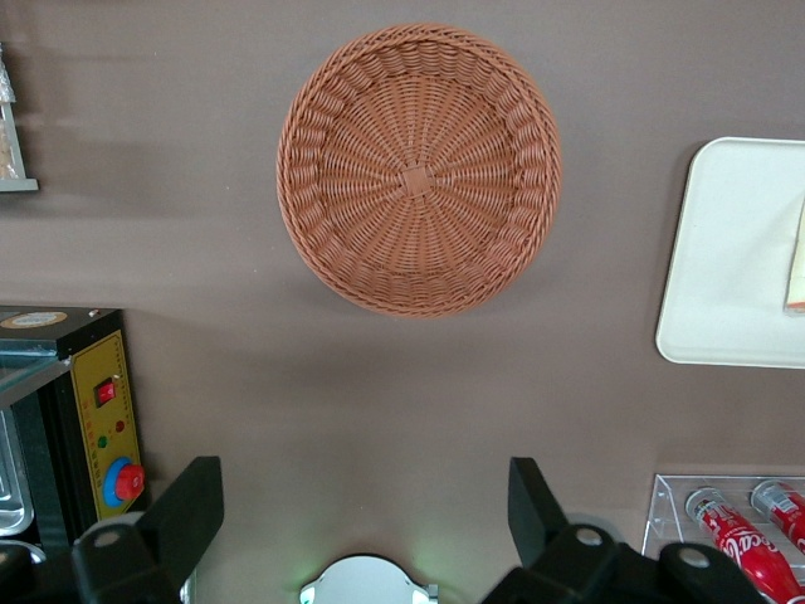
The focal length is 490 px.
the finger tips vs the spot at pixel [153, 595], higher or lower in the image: Higher.
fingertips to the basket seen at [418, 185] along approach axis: 41.2 cm.
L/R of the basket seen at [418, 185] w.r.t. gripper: Right.
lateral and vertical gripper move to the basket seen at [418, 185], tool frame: Right 2.8 cm; up 12.4 cm.
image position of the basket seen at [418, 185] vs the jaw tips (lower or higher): Higher.
